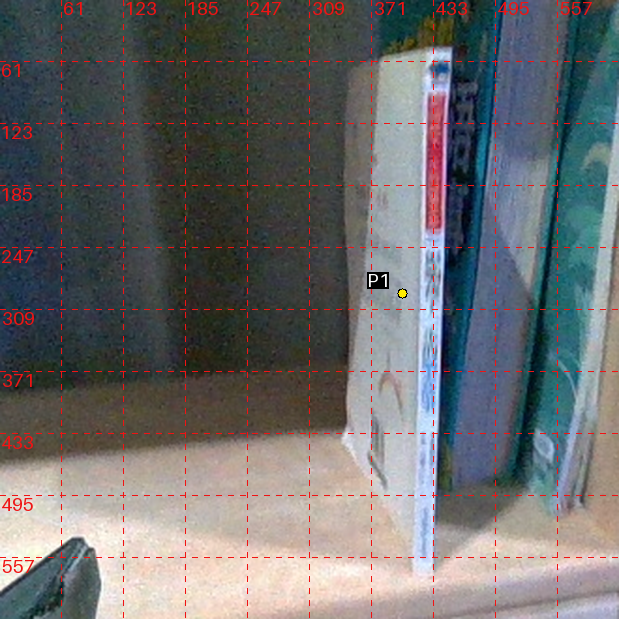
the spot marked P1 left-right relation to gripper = Right
